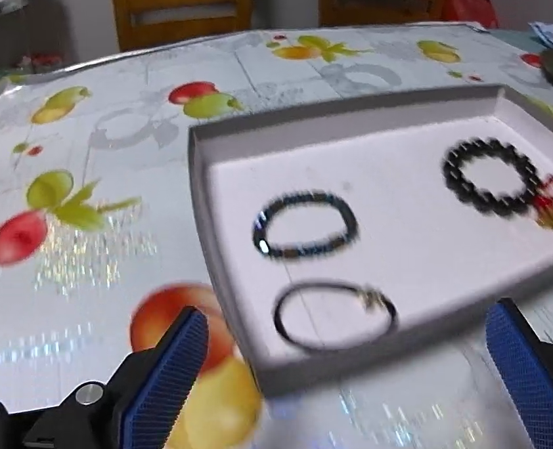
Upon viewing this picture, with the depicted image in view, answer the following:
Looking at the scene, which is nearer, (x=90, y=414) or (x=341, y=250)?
(x=90, y=414)

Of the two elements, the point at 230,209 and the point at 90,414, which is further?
the point at 230,209

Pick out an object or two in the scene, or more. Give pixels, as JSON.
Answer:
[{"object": "black large-bead bracelet", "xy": [488, 144]}, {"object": "shallow grey tray", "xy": [204, 188]}, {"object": "thin black cord ring", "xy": [281, 314]}, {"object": "dark blue bead bracelet", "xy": [310, 198]}]

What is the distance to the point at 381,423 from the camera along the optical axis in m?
0.161

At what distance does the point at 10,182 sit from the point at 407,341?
0.338m

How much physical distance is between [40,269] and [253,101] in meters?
0.249

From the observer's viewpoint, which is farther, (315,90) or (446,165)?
(315,90)

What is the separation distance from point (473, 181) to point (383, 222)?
0.090 m

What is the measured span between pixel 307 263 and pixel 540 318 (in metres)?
0.139

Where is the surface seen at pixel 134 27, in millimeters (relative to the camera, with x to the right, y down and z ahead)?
(-430, -551, 1019)

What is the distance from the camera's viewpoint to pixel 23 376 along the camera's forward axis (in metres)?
0.179

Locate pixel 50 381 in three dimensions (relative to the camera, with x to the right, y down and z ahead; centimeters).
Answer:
(-12.3, 8.2, 17.8)

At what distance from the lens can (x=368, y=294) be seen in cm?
20.7

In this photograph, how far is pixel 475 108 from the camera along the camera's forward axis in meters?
0.337

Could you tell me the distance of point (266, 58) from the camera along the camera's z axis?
466mm

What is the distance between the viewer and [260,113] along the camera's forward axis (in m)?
0.288

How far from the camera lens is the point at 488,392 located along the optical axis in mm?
163

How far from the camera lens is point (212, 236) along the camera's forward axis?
9.47 inches
